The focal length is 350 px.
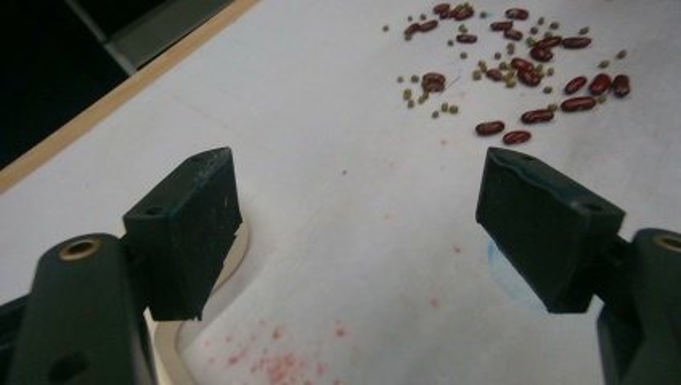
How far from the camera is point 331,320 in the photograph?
0.167 metres

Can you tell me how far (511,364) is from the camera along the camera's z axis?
0.449ft

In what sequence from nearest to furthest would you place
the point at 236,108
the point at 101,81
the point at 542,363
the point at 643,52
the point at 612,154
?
1. the point at 542,363
2. the point at 612,154
3. the point at 643,52
4. the point at 236,108
5. the point at 101,81

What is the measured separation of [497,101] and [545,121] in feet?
0.103

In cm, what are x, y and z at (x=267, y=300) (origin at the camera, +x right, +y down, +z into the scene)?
(-3.8, 5.7, 18.2)

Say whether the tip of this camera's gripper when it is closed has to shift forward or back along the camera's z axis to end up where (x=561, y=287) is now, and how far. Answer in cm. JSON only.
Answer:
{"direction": "back", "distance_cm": 2.8}

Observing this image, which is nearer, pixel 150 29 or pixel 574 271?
pixel 574 271

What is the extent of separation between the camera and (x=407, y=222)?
0.187 meters

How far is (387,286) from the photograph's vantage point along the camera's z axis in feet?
0.555

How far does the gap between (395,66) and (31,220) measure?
31.9 cm

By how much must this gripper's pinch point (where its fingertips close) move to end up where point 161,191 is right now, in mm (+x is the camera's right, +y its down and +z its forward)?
(-47, 4, -25)

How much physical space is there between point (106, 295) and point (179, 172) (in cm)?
4.1

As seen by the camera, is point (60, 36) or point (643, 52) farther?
point (60, 36)

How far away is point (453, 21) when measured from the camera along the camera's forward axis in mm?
282

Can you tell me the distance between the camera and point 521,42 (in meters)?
0.244

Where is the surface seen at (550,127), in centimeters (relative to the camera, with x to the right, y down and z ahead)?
(11.9, -3.7, 19.6)

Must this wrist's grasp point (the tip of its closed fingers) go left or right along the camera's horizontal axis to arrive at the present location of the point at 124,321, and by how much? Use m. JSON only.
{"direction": "left", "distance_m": 0.038}

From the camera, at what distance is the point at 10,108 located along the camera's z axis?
1350 mm

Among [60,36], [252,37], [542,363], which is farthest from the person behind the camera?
[60,36]

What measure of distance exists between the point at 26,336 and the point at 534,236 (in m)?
0.102

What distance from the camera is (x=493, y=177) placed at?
0.334 ft

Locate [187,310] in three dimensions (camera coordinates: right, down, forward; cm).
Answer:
(-3.5, 2.7, 8.0)

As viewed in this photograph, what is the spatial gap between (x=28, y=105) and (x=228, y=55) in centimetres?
152.9

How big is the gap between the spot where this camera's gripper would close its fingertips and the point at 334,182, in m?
0.110

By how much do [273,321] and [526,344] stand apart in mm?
114

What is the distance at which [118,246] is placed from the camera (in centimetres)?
7.1

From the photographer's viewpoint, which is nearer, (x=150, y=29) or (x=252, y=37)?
(x=252, y=37)
